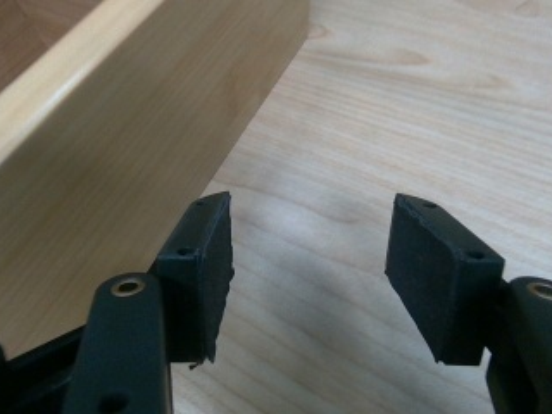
**Question:** I want to know how far pixel column 104, row 135 is from the camera.
**Answer:** Approx. 3.4 inches.

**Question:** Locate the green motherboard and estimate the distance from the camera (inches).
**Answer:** Not in this picture.

**Question:** How much distance lies between pixel column 168, row 99 and pixel column 99, row 88, point to point?
**Answer:** Approx. 1.0 inches.

